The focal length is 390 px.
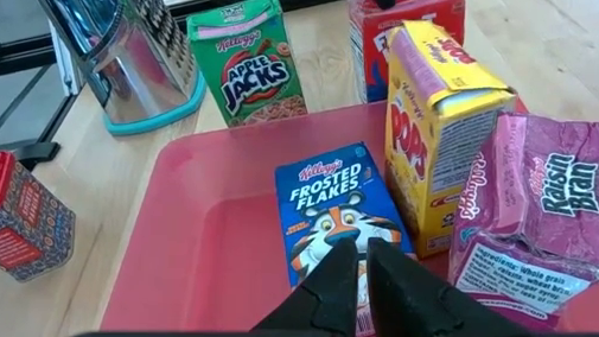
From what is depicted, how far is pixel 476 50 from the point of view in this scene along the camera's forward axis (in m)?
0.404

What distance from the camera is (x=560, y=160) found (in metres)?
0.137

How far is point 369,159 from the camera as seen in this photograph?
266mm

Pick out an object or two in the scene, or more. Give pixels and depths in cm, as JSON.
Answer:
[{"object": "magenta Raisin Bran box", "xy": [533, 214], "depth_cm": 12.3}, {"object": "pale wooden table", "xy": [556, 43], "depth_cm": 38.3}, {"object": "translucent pink-red plastic tray", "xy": [202, 233], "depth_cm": 30.8}]

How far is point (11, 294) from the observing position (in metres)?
0.311

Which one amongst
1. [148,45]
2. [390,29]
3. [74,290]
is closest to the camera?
[390,29]

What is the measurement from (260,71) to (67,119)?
31.0 cm

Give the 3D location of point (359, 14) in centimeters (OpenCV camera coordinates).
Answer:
(4.0, -10.1, 25.6)

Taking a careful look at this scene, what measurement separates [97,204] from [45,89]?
299 mm

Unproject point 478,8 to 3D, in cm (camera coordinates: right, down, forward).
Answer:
(21.8, -19.3, 46.2)

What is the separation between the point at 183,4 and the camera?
1.999ft

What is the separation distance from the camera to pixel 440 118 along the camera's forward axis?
16.6 centimetres

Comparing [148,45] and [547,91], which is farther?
[148,45]

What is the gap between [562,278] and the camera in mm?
115

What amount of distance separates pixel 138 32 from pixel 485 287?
15.07 inches

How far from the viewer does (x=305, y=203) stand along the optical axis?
255mm

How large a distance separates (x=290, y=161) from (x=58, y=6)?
0.262 meters

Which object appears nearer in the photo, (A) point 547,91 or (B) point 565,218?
(B) point 565,218
